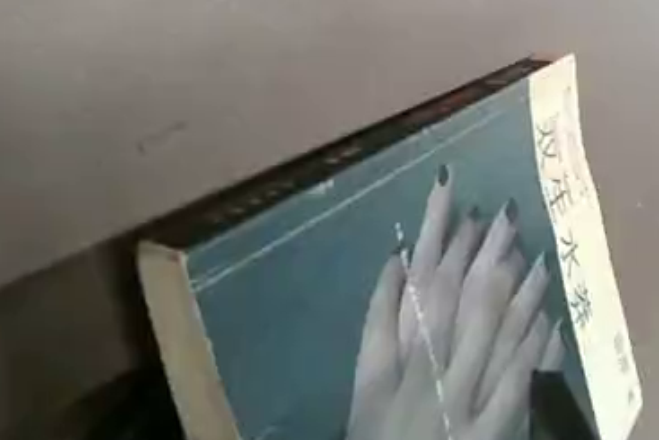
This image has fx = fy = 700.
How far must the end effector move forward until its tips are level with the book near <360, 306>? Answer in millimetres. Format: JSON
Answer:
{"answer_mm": 7}
